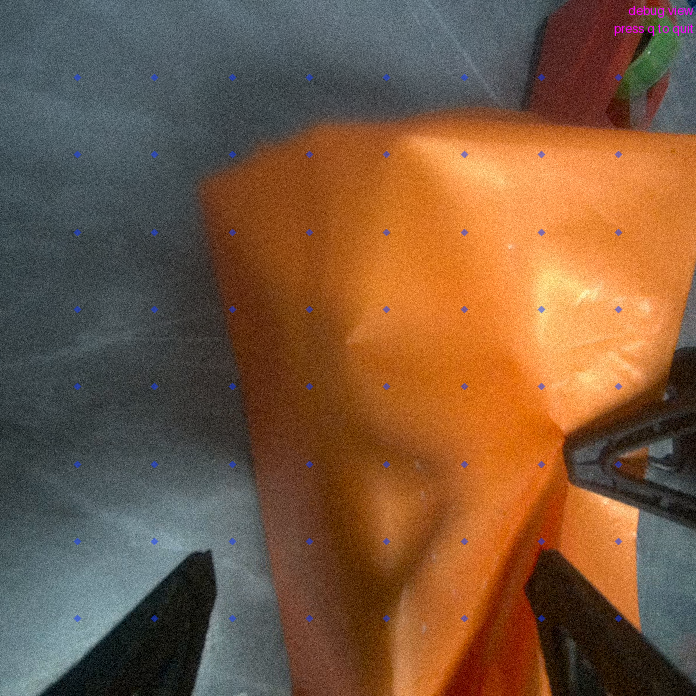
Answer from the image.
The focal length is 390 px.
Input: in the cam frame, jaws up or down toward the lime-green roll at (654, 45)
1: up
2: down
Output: 1
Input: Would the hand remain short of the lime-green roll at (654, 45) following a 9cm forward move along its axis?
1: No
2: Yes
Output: 2
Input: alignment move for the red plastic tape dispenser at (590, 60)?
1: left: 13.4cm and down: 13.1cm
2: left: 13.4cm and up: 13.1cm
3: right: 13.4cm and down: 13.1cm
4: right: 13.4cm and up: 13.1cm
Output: 4
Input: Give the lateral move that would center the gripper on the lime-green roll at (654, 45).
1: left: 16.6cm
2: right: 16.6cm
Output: 2
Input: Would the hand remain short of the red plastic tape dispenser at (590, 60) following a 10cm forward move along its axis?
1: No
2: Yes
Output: 2
